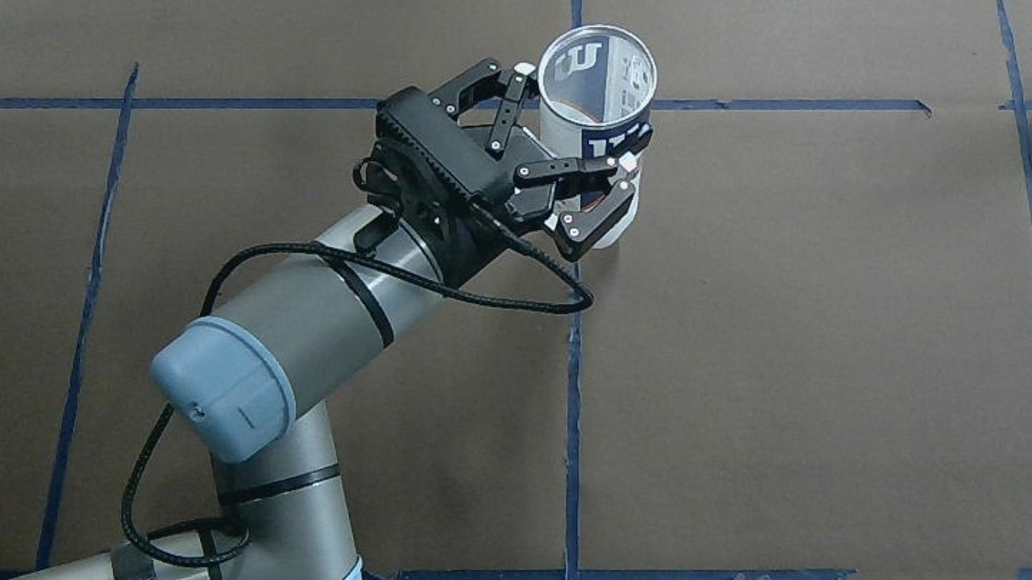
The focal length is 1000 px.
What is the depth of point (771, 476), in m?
0.784
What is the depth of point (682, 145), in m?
0.885
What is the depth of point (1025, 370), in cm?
81.6
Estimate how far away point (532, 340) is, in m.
0.821
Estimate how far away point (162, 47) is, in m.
0.909
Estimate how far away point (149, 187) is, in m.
0.861
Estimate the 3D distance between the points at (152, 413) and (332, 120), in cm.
28.7
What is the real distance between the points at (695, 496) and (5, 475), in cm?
53.7
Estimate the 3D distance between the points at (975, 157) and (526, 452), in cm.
46.8
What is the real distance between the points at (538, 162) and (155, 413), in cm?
40.4
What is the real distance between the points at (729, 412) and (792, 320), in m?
0.094
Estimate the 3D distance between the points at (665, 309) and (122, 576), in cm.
43.9
